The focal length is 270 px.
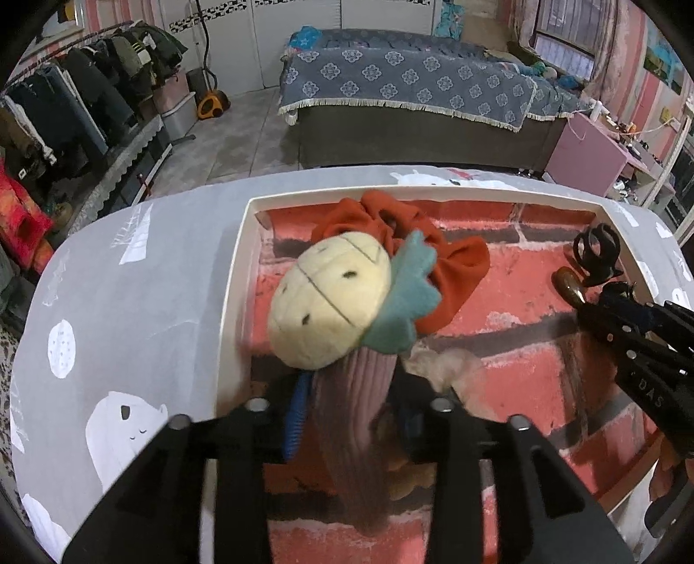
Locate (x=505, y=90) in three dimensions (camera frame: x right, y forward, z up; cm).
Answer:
(82.7, 92.7, 101.6)

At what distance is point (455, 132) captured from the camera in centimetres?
119.3

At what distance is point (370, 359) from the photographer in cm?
9.3

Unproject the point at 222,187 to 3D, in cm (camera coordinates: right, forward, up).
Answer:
(-11.8, 22.0, 9.1)

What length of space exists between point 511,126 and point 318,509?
1.724 metres

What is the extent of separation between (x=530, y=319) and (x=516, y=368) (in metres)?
0.038

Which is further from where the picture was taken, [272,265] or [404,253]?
[272,265]

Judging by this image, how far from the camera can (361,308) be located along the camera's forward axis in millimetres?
91

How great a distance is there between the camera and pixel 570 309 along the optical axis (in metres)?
0.151

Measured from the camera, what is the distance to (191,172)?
155.0cm

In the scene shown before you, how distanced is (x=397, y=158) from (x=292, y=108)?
25.46 inches

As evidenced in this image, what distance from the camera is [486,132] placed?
117.9 cm

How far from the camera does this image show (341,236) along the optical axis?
0.358 feet

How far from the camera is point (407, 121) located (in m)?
1.135

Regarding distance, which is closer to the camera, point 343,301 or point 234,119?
point 343,301

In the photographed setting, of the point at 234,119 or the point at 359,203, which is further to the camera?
the point at 234,119

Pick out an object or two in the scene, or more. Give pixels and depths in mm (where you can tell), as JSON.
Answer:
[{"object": "pink cabinet", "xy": [586, 156]}, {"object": "bed", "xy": [412, 87], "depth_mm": 966}, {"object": "orange scrunchie", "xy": [451, 260], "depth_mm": 133}, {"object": "plush hair tie", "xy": [332, 304]}, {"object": "tray", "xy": [243, 278], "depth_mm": 146}]

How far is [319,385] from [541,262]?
0.192 metres
